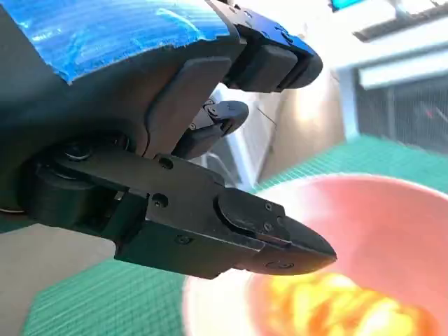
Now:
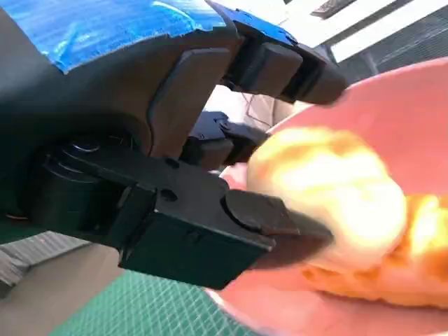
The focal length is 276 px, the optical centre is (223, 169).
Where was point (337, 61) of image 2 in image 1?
[364, 88]
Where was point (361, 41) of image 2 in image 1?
[392, 76]
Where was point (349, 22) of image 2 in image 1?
[387, 55]
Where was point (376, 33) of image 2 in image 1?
[409, 72]
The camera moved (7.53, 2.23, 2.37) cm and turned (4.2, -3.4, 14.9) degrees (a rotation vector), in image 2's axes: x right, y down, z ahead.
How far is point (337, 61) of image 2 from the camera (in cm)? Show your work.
Match in image 1: (364, 88)
Lens distortion: small
With the camera's turn undone = (364, 88) rotated by (-4.2, 3.4, -14.9) degrees = (358, 72)
Disparity in x = 358 - 337 = 21 px
Pixels from centre = 358 - 223 = 135 px
Depth = (focal length · move right - pixels from centre · move ahead) / disparity = (276 · 7.53 - 135 · 2.37) / 21 = (2078.28 - 319.95) / 21 = 1758.33 / 21 = 83.7 cm
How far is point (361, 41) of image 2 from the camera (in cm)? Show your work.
Match in image 1: (392, 76)
Lens distortion: small
With the camera's turn undone = (392, 76) rotated by (-4.2, 3.4, -14.9) degrees = (382, 53)
Disparity in x = 382 - 361 = 21 px
Pixels from centre = 382 - 223 = 159 px
Depth = (focal length · move right - pixels from centre · move ahead) / disparity = (276 · 7.53 - 159 · 2.37) / 21 = (2078.28 - 376.83) / 21 = 1701.45 / 21 = 81.0 cm
